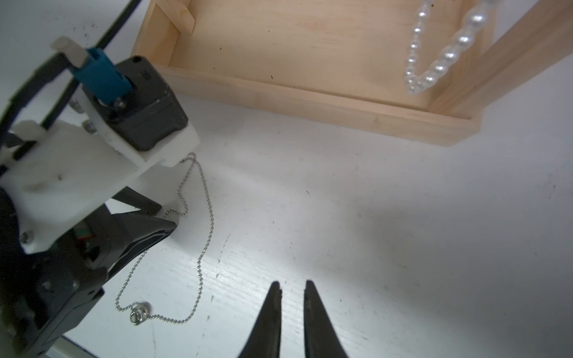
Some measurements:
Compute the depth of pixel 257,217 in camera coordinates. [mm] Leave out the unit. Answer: 191
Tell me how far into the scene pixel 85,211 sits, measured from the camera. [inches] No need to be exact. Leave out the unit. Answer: 4
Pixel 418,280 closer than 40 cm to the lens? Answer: Yes.
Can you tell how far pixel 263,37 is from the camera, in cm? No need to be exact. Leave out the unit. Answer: 22
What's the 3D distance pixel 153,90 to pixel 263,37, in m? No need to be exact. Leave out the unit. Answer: 0.15
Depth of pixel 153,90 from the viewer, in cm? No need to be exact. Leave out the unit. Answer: 11
